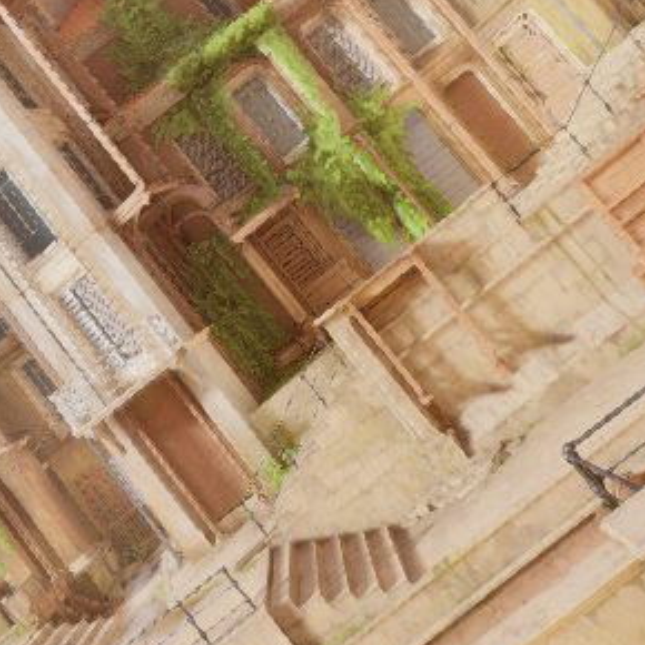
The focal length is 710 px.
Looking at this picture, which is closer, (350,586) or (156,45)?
(350,586)

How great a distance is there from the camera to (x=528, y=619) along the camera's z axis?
15.5 ft

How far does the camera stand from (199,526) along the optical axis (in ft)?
61.9

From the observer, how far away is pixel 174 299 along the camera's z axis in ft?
62.8

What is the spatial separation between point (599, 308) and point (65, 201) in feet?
43.5

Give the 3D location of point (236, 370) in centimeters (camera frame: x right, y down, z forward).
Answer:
(-239, 120, 1925)

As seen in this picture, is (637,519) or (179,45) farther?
(179,45)

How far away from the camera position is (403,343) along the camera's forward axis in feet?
54.0

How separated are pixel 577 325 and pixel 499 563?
569 cm

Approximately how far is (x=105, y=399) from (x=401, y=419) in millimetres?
7870

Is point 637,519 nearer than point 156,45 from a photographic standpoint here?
Yes

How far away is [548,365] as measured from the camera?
53.8 feet

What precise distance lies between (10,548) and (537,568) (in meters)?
16.4

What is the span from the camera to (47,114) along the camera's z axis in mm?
19970

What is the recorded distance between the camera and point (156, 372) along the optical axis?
17253 millimetres

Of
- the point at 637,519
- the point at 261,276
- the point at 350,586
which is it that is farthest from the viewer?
the point at 261,276

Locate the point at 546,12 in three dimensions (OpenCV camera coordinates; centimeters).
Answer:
(640, -909, 2068)

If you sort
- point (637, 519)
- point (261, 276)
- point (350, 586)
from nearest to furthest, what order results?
point (637, 519)
point (350, 586)
point (261, 276)

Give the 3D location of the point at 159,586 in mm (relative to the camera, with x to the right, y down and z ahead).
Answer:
(-4609, 7123, 20097)

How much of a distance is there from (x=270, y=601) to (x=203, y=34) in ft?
55.1

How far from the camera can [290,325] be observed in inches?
819

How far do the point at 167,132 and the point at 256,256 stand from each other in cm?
481

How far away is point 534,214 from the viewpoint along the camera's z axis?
16.4 m
